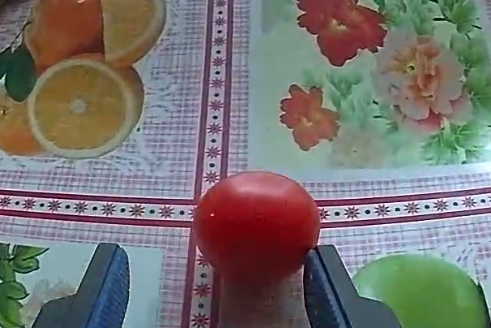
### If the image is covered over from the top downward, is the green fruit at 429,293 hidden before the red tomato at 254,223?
no

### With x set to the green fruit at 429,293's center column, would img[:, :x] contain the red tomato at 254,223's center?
yes

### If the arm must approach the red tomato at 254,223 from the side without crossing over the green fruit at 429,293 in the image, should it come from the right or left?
left

